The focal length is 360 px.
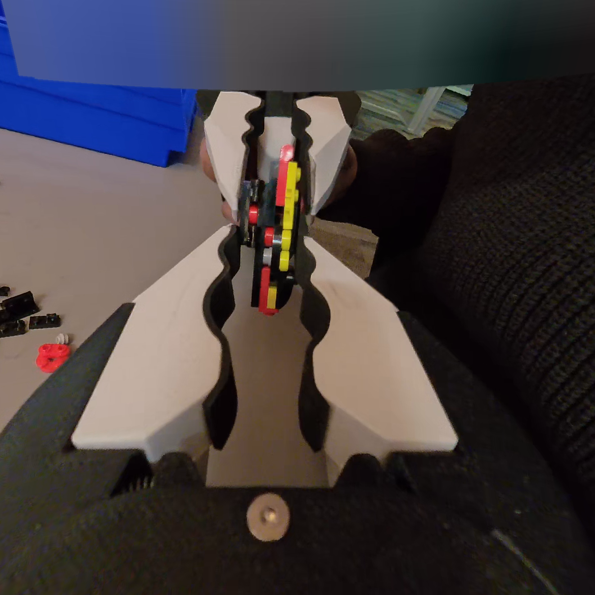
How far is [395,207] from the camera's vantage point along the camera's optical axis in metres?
0.352

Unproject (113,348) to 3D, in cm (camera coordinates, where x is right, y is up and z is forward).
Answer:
(-4.2, -1.1, 8.0)

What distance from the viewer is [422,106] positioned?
12.398 ft

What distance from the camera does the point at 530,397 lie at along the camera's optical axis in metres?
0.154

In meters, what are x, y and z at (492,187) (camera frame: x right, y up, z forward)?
(0.100, 0.059, 0.191)

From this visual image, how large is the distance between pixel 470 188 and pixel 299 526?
205 millimetres

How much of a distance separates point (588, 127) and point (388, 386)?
0.154 meters

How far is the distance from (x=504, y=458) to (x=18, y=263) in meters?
0.299

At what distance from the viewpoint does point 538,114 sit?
175mm

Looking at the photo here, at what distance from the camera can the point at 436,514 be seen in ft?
0.179

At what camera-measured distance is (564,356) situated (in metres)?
0.138

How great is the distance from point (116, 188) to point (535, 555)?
383 mm

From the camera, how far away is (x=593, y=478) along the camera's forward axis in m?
0.129

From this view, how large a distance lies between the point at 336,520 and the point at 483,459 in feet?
0.096

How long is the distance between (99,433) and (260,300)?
83 mm

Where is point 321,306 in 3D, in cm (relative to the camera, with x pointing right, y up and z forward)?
(0.6, -0.2, 10.1)

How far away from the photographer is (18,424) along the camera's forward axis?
6.5cm

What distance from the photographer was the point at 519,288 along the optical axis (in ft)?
0.517
